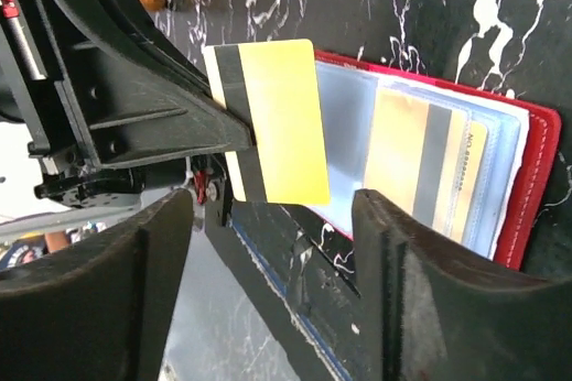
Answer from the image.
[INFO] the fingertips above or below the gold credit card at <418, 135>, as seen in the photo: below
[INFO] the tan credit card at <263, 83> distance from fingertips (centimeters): 6.9
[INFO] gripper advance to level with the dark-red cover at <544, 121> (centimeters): 1.9
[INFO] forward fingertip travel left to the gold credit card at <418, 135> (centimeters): 4.5
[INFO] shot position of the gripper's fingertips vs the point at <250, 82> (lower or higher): lower
